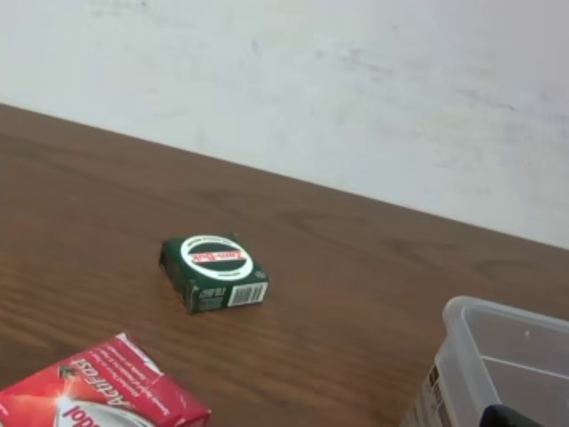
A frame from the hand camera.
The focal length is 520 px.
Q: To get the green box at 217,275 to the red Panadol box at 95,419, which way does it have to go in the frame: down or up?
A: down
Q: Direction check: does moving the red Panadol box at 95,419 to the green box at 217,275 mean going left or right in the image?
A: right
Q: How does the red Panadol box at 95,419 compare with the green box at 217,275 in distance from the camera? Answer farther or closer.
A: closer
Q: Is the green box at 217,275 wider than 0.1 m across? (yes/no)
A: no
